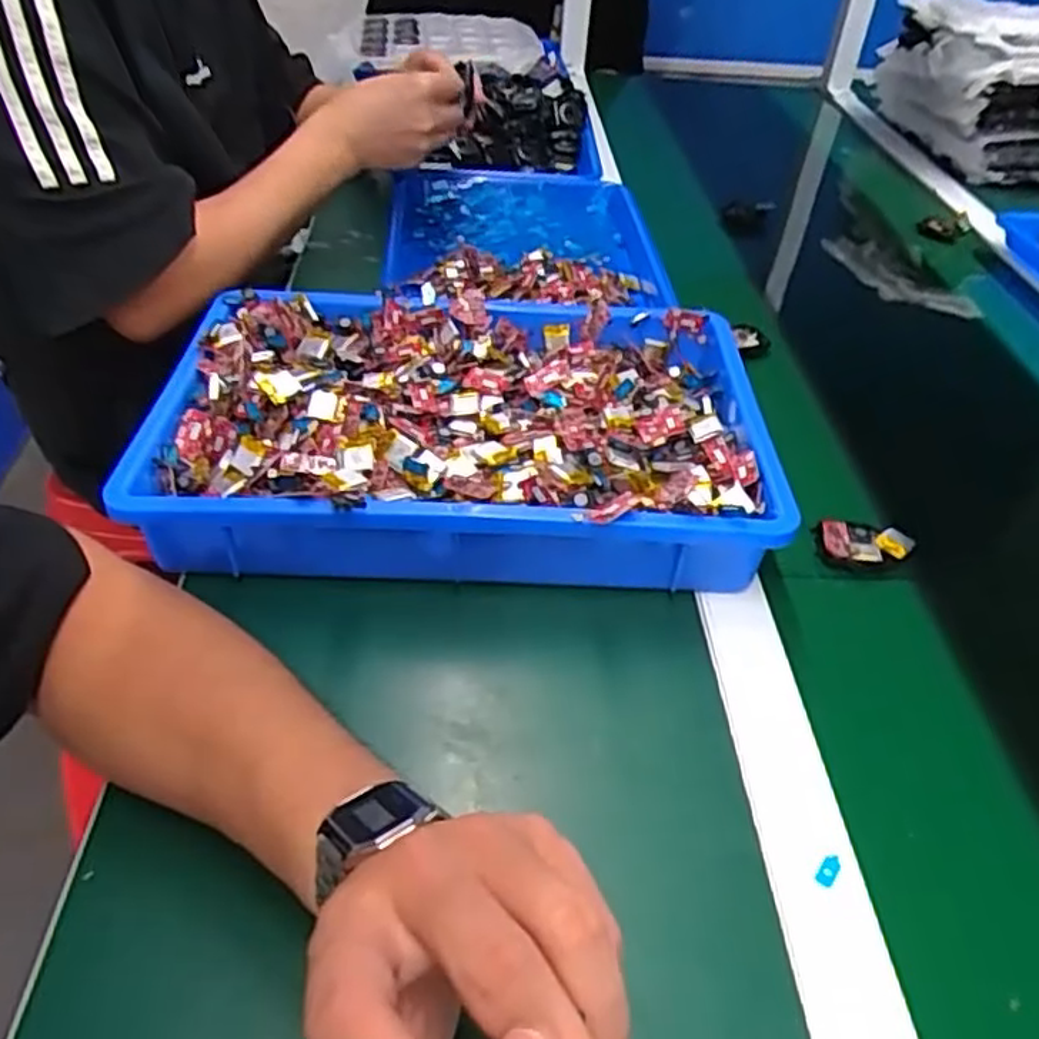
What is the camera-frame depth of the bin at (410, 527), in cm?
54.2
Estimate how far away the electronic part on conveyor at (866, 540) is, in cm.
53.7
